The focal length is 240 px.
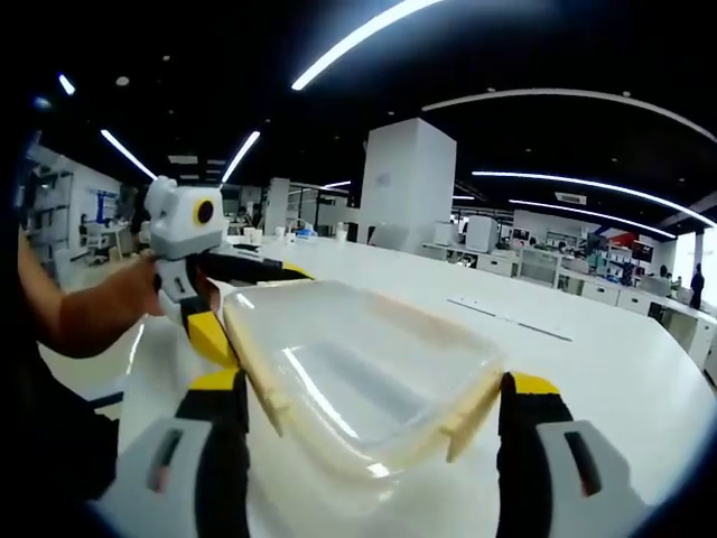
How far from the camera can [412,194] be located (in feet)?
9.767

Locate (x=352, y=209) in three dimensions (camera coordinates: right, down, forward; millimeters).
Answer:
(-323, -1115, 4071)

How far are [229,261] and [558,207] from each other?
6.643 m

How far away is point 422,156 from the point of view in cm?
297.5

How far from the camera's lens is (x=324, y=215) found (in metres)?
5.800

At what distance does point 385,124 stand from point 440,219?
1786mm

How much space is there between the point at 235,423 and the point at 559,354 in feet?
1.299

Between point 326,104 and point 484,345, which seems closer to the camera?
point 484,345

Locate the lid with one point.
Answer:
(359, 370)

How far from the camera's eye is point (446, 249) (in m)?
2.623

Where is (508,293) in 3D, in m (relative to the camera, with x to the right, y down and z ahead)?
(0.418, 0.063, 0.633)

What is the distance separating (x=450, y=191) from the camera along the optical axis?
350.9cm

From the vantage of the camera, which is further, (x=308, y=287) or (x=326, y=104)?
(x=326, y=104)

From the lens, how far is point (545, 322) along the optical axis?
39.2 cm

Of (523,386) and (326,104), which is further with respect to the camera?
(326,104)

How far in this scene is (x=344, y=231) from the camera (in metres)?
1.743

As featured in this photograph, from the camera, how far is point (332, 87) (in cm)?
242.0

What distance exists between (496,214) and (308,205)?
4829 millimetres
